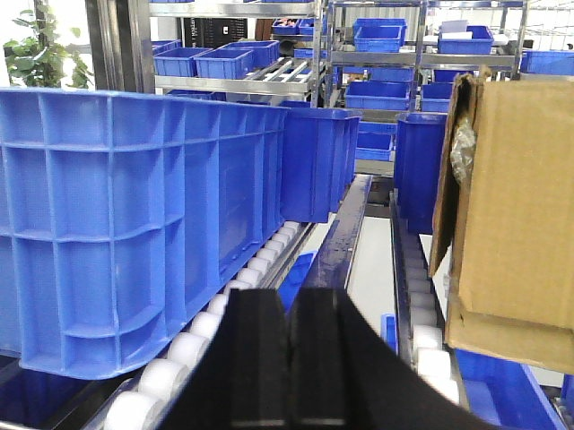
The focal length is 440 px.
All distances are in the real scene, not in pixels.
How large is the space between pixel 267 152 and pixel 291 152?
111 mm

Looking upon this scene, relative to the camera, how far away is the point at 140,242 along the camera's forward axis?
0.896 ft

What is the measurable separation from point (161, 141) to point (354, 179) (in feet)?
2.358

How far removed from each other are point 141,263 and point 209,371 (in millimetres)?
211

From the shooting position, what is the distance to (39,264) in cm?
25.8

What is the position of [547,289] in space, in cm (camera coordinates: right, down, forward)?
(17.3, 6.0, 29.3)

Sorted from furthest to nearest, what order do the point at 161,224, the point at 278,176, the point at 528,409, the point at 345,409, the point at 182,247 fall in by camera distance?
the point at 528,409
the point at 278,176
the point at 182,247
the point at 161,224
the point at 345,409

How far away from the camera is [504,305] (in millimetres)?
303

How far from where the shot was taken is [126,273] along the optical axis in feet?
0.873

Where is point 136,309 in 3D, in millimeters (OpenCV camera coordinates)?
(-92, 69, 279)

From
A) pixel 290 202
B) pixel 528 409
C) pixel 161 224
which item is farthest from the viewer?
pixel 528 409

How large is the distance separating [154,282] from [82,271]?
4.9 cm

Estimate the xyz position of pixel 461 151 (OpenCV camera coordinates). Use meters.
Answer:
(0.120, -0.032, 0.302)

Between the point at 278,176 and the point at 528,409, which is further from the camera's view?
the point at 528,409

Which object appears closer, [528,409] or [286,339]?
[286,339]

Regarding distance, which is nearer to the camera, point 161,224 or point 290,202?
point 161,224

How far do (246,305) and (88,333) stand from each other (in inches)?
7.64

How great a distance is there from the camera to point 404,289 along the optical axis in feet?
1.544

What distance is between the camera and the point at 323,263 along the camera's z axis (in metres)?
0.441

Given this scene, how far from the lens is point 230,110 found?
15.12 inches

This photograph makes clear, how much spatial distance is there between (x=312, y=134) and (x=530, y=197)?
1.236ft

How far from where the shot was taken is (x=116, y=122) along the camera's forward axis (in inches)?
9.37

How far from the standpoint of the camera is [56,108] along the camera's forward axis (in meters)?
0.230
